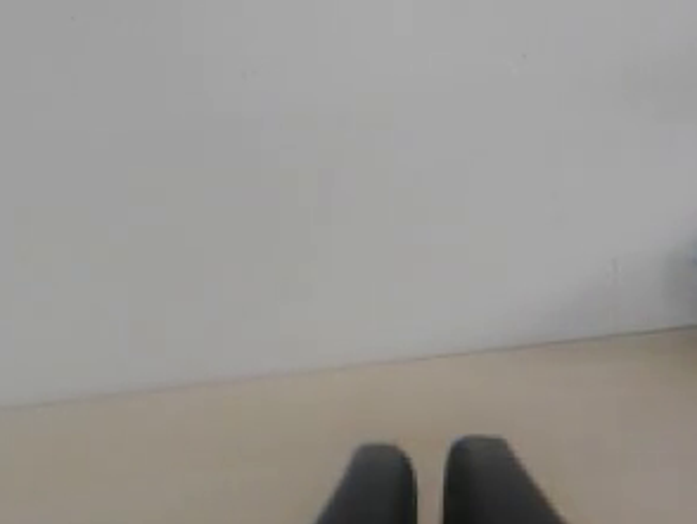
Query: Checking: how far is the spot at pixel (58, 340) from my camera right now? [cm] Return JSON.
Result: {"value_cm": 72.6}
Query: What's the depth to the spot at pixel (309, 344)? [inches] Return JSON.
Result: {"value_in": 28.2}
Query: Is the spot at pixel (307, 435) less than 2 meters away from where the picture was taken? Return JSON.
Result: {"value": true}
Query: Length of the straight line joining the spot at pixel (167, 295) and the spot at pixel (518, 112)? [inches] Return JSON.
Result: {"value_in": 9.3}
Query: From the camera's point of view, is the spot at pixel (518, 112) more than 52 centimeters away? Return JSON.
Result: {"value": true}
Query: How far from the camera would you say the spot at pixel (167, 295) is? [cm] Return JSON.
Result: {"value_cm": 71.1}
